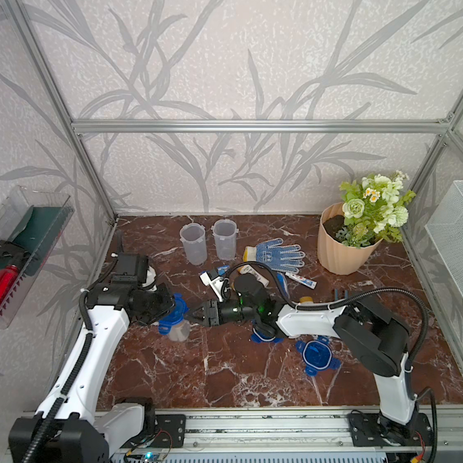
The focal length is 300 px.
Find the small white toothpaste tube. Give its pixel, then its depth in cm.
(312, 284), 101.7 cm
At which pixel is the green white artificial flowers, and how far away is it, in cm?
(376, 203), 85.8 cm
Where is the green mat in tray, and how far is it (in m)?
(31, 243), 0.717 m
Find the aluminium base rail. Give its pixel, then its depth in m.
(229, 437), 0.746 m
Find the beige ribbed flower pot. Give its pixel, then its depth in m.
(339, 258), 0.952 m
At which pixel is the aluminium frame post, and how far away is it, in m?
(59, 105), 0.885 m
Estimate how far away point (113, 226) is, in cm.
123.7
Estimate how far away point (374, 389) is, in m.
0.816
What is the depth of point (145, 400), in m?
0.673
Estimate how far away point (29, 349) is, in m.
0.809
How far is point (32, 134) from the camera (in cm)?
82.4
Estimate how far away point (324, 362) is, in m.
0.860
